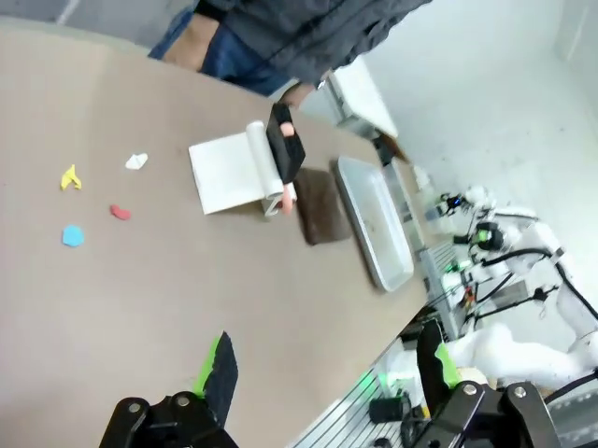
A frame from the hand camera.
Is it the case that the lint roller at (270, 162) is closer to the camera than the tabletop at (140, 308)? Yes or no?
no

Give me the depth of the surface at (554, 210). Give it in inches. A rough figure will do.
About 115 in from the camera.

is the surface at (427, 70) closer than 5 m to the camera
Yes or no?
yes

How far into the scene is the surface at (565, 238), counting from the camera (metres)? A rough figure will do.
Depth: 2.87 m.

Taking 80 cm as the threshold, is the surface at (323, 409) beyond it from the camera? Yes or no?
no

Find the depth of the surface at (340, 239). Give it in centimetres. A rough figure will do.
Maybe 71 cm.

